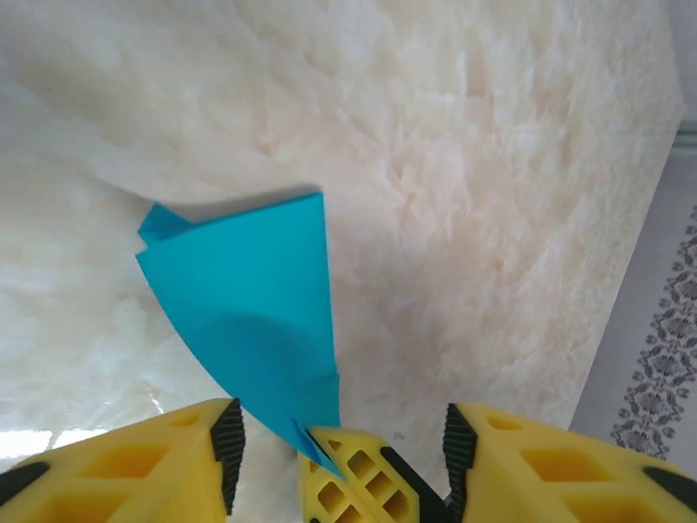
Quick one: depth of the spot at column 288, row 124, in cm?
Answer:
18.3 cm
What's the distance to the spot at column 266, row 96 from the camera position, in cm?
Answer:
17.3 cm
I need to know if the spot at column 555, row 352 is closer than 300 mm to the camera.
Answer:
no
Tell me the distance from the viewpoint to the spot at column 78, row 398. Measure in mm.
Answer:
153 mm
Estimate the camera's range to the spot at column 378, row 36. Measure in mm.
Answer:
205 mm
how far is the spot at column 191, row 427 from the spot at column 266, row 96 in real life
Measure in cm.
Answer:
13.8 cm
